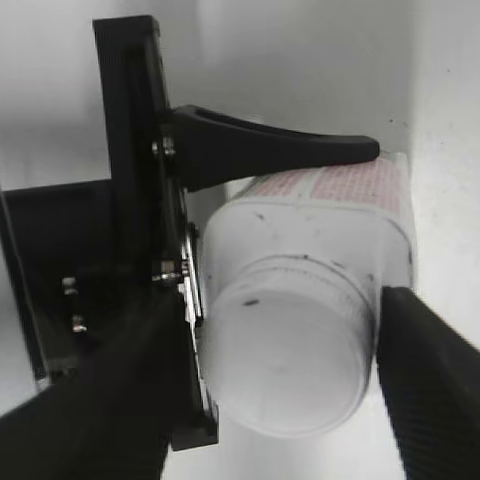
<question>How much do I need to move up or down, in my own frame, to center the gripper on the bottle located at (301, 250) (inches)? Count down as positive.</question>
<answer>-0.8</answer>
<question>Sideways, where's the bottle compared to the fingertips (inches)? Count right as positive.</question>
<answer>0.2</answer>
